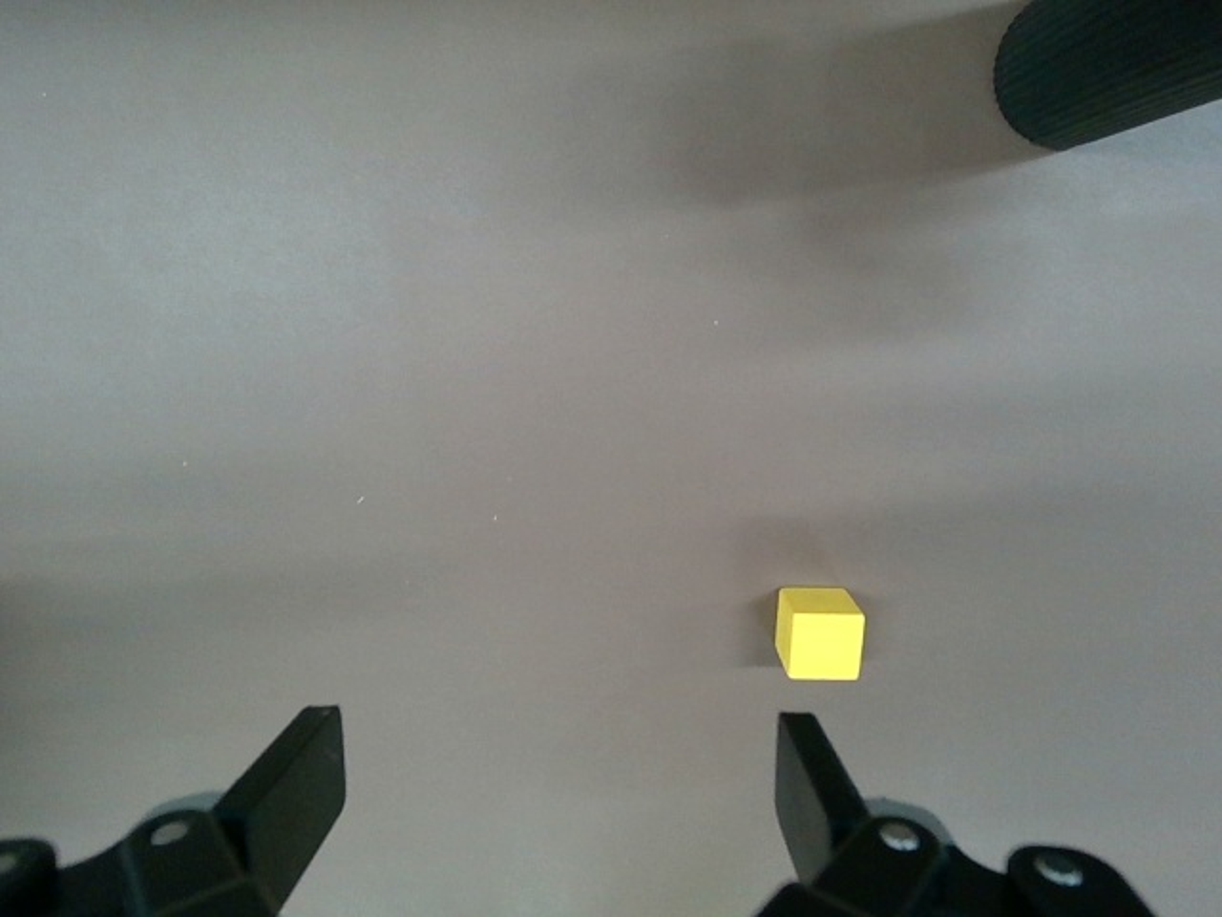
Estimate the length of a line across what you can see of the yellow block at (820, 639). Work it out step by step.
Physical span ≈ 6.6 cm
Endpoints: (820, 587), (820, 679)
Span in the image = 679 − 587 = 92 px
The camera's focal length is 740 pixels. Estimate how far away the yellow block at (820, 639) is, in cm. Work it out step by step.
Distance = focal length × physical span / span in the image = 740 × 6.6 / 92 = 53.1 cm
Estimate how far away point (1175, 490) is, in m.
0.527
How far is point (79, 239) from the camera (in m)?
0.501
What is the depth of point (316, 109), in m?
0.481
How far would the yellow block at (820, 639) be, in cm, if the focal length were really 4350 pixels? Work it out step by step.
Distance = focal length × physical span / span in the image = 4350 × 6.6 / 92 = 312.1 cm
